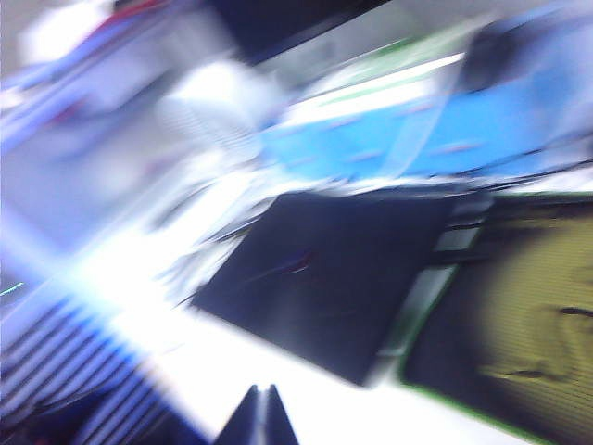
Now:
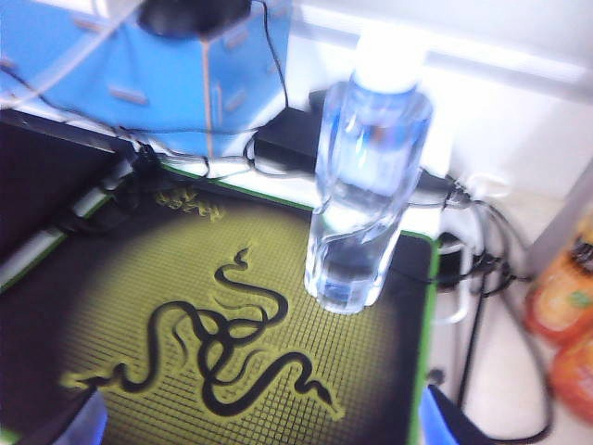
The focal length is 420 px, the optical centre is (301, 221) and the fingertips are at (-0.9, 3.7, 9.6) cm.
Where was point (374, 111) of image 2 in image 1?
out of view
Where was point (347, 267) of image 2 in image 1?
out of view
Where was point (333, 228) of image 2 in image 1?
out of view
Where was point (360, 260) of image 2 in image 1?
out of view
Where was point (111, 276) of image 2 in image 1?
[495, 292]
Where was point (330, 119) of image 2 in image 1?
out of view
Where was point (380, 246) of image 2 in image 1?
out of view
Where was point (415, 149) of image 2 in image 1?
out of view
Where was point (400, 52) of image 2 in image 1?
out of view
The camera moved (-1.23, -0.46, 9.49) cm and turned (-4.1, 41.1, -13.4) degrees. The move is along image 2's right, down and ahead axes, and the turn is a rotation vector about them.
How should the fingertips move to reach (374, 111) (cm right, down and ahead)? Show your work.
In image 1: out of view, so can't triangulate
Depth ≈ 20.6 cm
Right of the camera = (x - centre x) * depth / focal length = (374 - 301) * 20.6 / 420 = 3.6 cm
Down from the camera = (y - centre y) * depth / focal length = (111 - 221) * 20.6 / 420 = -5.4 cm
Offset = (right, down, depth) - fingertips = (3.6, -5.4, 20.6) - (-0.9, 3.7, 9.6) = (4.5, -9.1, 11.0) cm
Is that point where the fingertips would close? no
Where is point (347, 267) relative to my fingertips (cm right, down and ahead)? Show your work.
In image 1: out of view, so can't triangulate
Depth ≈ 26.3 cm
Right of the camera = (x - centre x) * depth / focal length = (347 - 301) * 26.3 / 420 = 2.9 cm
Down from the camera = (y - centre y) * depth / focal length = (267 - 221) * 26.3 / 420 = 2.9 cm
Offset = (right, down, depth) - fingertips = (2.9, 2.9, 26.3) - (-0.9, 3.7, 9.6) = (3.8, -0.8, 16.7) cm
Is that point where the fingertips would close? no
